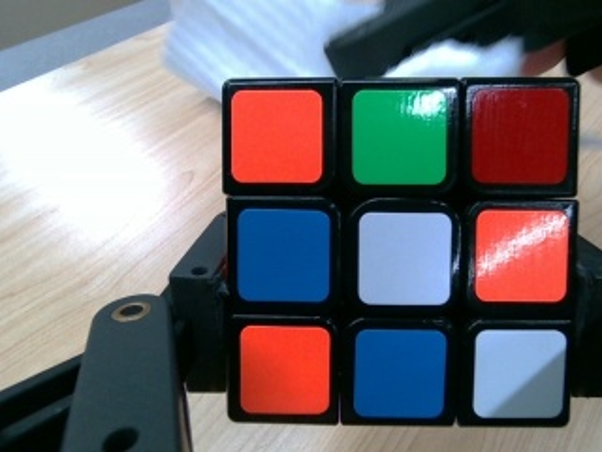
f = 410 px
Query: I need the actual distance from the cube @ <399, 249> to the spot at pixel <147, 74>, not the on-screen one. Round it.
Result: Approx. 40 cm.
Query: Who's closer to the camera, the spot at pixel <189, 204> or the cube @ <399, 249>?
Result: The cube @ <399, 249>.
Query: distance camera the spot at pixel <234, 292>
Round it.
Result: Approx. 8 cm.
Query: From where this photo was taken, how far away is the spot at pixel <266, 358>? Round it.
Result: Approx. 8 cm.
